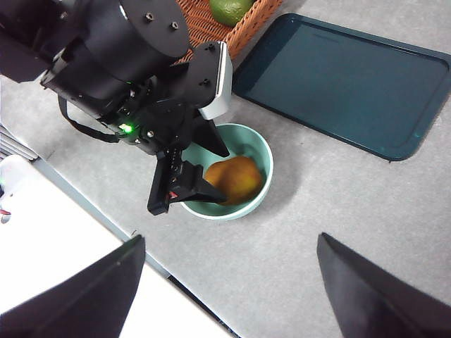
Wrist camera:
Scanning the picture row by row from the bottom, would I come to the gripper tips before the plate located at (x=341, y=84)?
Yes.
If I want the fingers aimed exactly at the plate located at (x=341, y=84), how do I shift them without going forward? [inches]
Just 5.8 in to the right and 0.9 in up.
